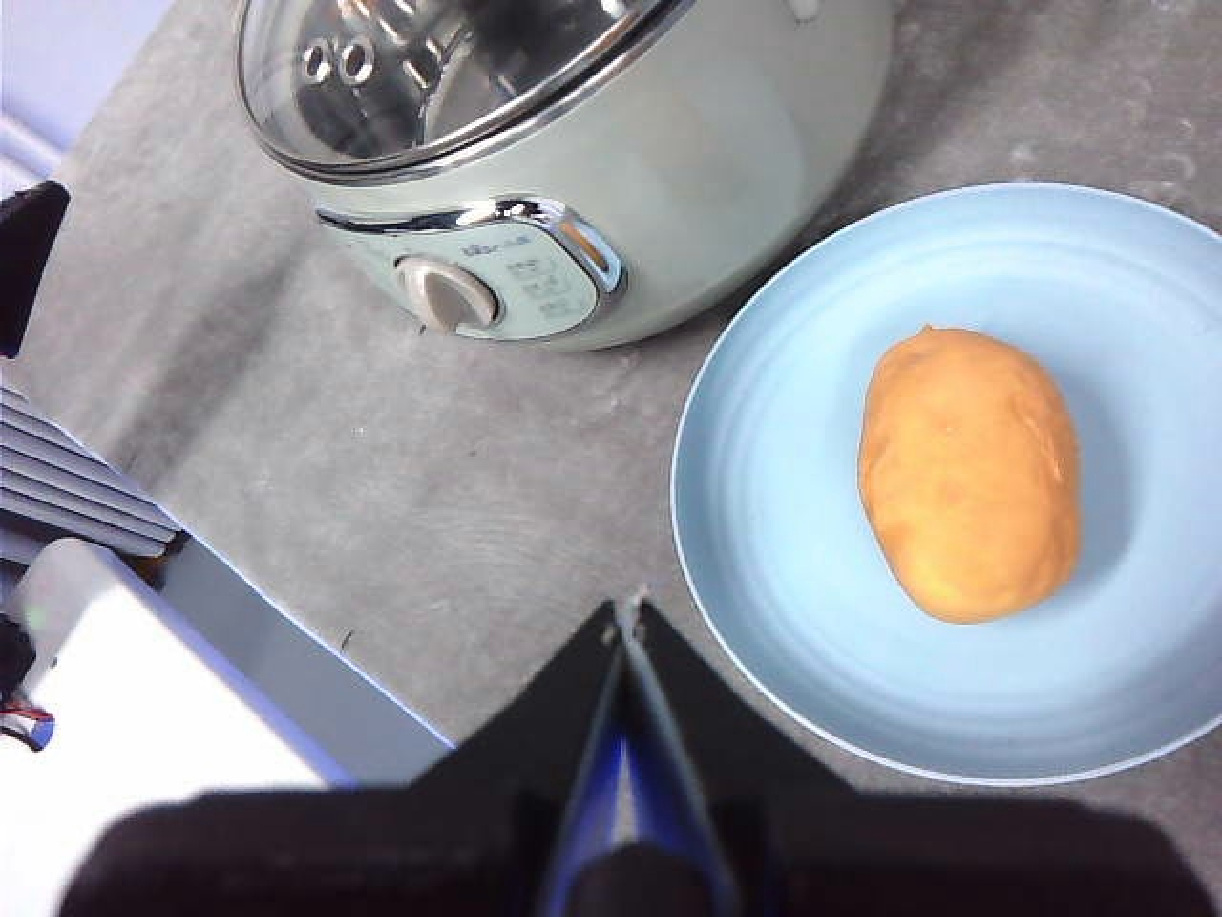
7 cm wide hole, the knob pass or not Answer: Yes.
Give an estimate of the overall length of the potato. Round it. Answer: 9 cm.
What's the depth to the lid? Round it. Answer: 37 cm.
